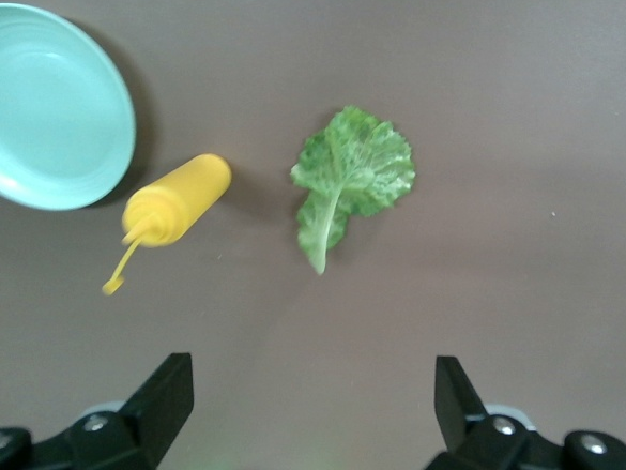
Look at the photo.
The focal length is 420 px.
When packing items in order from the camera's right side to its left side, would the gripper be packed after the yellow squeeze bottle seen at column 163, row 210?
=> no
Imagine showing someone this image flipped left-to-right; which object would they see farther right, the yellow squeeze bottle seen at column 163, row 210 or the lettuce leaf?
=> the yellow squeeze bottle
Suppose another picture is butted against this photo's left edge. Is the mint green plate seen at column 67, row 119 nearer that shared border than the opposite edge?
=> yes
